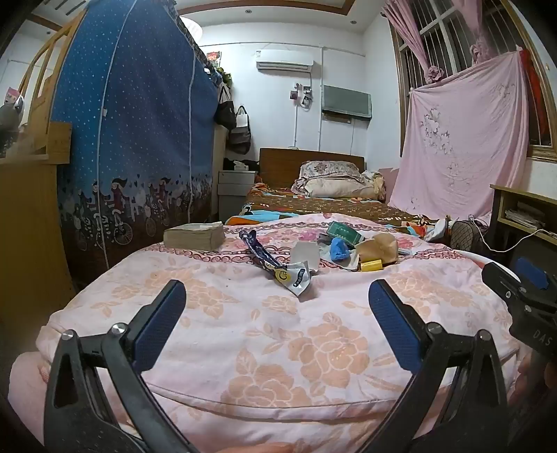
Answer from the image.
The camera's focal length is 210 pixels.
What's the range from the camera to the blue fabric wardrobe at 132,139, in centimeters? Round it. -> 69cm.
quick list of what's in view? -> A bed with pillows, an air conditioner, bags on the wall, curtains, a wardrobe and some small items on a flowery sheet.
depth of the pink floral quilt at 279,348
Use centimeters. Round it. -> 13cm.
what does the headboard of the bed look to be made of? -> It looks like brown wood.
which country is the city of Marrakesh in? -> Marrakesh is in Morocco.
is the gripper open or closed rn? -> It's open, with the black jaws spread well apart.
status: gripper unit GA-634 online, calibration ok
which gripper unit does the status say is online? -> The status says unit GA-634 is online.
